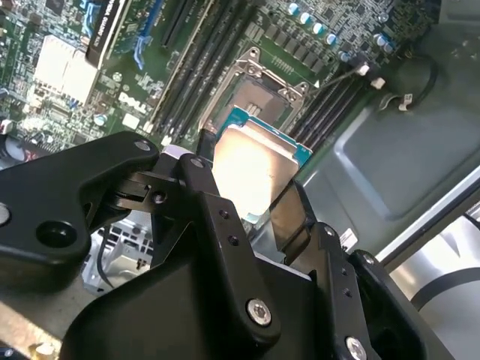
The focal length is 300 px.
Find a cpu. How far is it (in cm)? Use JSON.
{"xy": [250, 169], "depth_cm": 14.3}
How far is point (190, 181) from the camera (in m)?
0.102
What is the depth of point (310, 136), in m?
0.302
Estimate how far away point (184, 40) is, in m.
0.251
